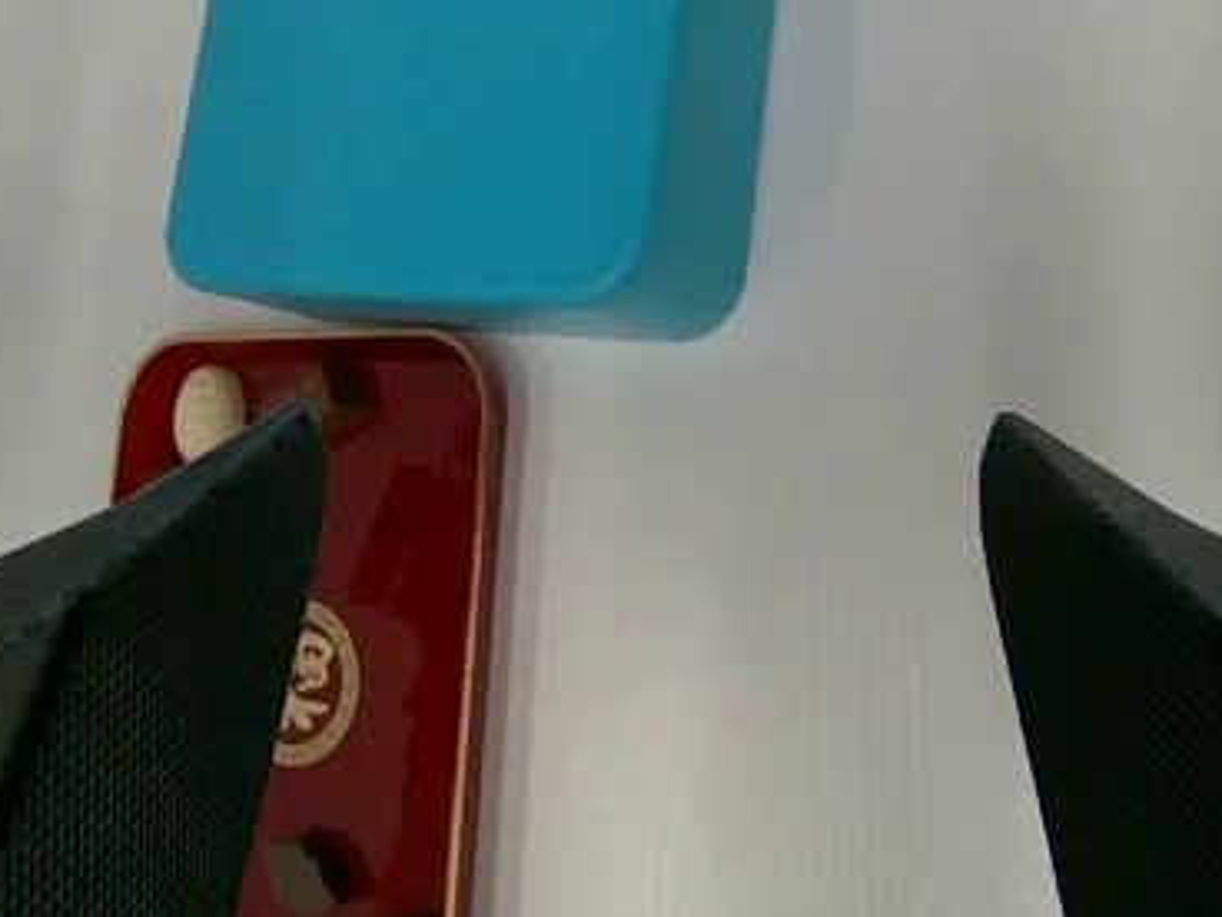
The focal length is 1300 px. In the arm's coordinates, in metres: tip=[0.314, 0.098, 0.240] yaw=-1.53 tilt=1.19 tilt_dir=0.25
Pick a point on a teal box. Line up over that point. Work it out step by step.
Teal box: at (486, 58)
Where the gripper would land: (1057, 561)
Error right in the image ~ -0.138 m
Error up in the image ~ 0.143 m
Image right, in the arm's axes = (cos(yaw), sin(yaw)) = (cos(-1.53), sin(-1.53)) = (0.041, -0.999)
Image up, in the arm's axes = (-sin(yaw), cos(yaw)) = (0.999, 0.041)
Move = error right * image right + error up * image up = -0.138 * (0.041, -0.999) + 0.143 * (0.999, 0.041) = (0.137, 0.144) m
Target = tip + move = (0.314, 0.098) + (0.137, 0.144) = (0.451, 0.242) m
Distance to move = sqrt(0.137**2 + 0.144**2) = 0.199 m
Already lined up (within 0.02 m)? 0.199 >= 0.02, so no
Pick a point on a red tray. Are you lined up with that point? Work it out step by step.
Red tray: at (383, 715)
Where the gripper would land: (1057, 561)
Error right in the image ~ -0.220 m
Error up in the image ~ -0.045 m
Image right, in the arm's axes = (cos(yaw), sin(yaw)) = (cos(-1.53), sin(-1.53)) = (0.041, -0.999)
Image up, in the arm's axes = (-sin(yaw), cos(yaw)) = (0.999, 0.041)
Move = error right * image right + error up * image up = -0.220 * (0.041, -0.999) + (-0.045) * (0.999, 0.041) = (-0.054, 0.218) m
Target = tip + move = (0.314, 0.098) + (-0.054, 0.218) = (0.260, 0.316) m
Distance to move = sqrt((-0.054)**2 + 0.218**2) = 0.225 m
Lined up (within 0.02 m)? 0.225 >= 0.02, so no
